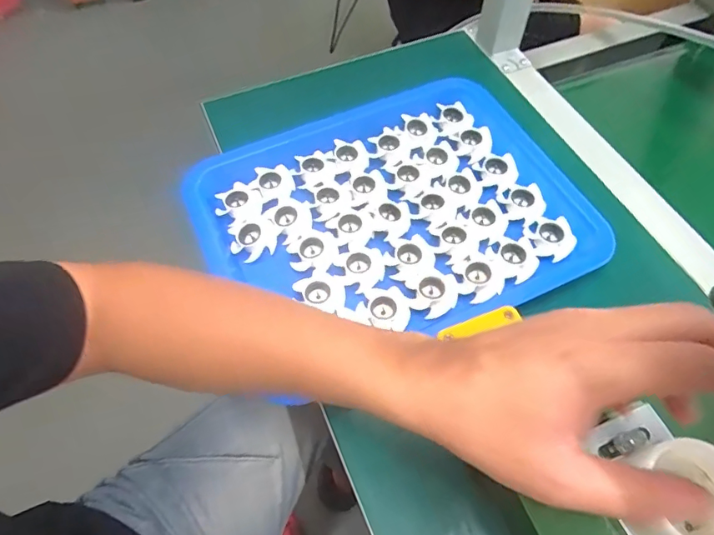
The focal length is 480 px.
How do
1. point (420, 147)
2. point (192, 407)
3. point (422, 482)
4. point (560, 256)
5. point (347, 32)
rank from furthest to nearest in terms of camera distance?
point (347, 32), point (192, 407), point (420, 147), point (560, 256), point (422, 482)

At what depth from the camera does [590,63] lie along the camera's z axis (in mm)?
703

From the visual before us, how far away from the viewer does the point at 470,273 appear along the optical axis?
424 millimetres

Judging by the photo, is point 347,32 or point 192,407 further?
point 347,32

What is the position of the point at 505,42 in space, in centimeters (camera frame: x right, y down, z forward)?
(18.3, -27.8, 59.6)

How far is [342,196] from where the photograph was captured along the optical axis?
0.466m

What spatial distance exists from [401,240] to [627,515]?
29.2 cm

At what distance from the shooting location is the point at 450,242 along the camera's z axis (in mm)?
439

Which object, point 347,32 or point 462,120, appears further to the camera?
point 347,32

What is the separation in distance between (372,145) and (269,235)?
6.13 inches

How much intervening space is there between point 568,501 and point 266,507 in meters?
0.420

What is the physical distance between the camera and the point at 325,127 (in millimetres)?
493

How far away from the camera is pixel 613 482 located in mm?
191

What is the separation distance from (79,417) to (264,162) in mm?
354

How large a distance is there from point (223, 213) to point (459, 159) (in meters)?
0.242

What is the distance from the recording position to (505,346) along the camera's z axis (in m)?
0.220

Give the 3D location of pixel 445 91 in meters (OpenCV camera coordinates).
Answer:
(0.094, -0.188, 0.514)

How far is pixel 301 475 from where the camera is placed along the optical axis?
59.3 cm

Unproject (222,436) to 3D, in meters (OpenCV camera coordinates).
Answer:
(-0.150, 0.188, 0.538)

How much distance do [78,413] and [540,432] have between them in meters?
0.523

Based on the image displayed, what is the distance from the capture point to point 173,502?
19.18 inches

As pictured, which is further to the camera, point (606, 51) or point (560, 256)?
point (606, 51)

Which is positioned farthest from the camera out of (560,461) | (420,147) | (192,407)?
(192,407)
